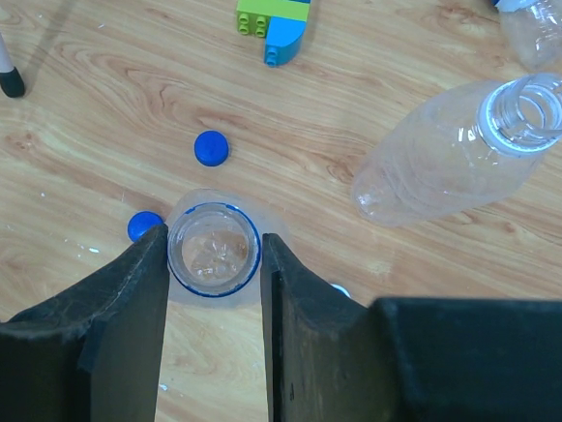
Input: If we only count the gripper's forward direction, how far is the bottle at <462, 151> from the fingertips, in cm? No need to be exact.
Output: 5 cm
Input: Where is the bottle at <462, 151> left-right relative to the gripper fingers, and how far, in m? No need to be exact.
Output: 0.11 m to the right
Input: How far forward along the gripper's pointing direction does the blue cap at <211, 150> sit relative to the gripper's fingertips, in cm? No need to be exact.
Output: 17 cm
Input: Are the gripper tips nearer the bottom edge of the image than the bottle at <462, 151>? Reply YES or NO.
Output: YES
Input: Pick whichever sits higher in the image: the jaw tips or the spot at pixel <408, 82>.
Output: the spot at pixel <408, 82>
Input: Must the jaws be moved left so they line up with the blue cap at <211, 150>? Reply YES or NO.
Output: YES
